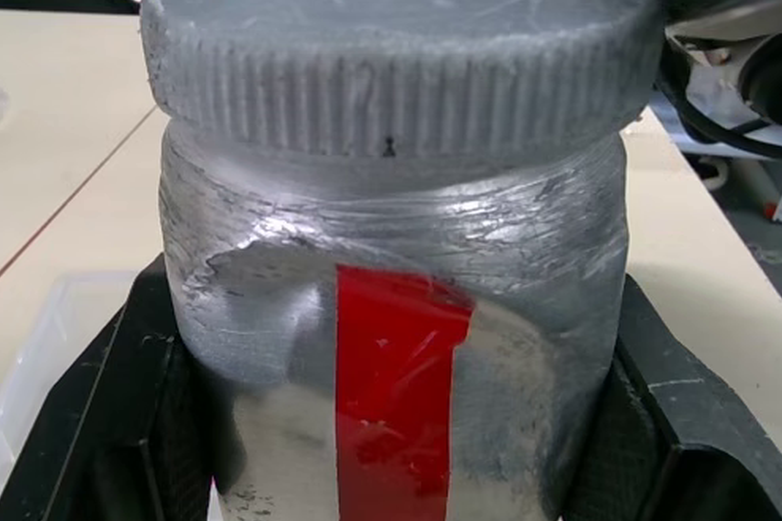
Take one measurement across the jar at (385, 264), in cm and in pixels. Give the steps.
Actual span ≈ 4.7 cm
Edge pixels: (167, 264), (624, 264)
Span in the image = 624 - 167 = 457 px
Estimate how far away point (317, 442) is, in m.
0.063
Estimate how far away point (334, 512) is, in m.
0.068
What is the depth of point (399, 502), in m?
0.065
